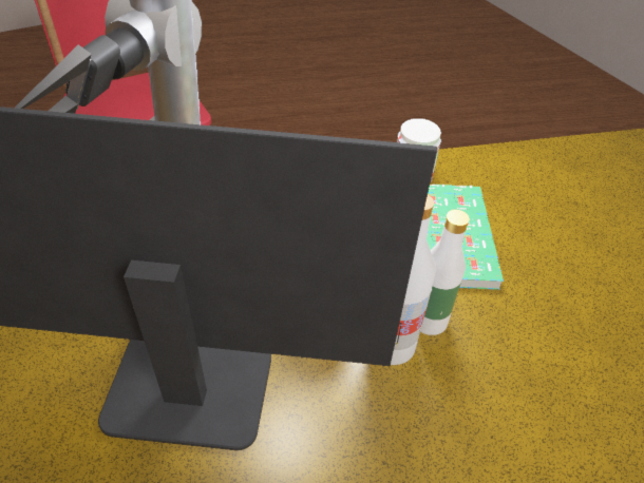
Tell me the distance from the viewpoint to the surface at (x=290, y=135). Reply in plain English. Approximately 50.4 cm.
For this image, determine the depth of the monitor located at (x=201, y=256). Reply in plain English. The camera is 62.6 cm from the monitor located at (x=201, y=256).
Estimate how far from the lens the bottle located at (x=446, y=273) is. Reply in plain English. Around 82.0 cm.
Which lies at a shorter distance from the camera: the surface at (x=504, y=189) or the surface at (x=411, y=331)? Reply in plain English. The surface at (x=411, y=331) is closest.
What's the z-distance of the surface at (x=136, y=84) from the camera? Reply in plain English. It's 220.4 cm away.
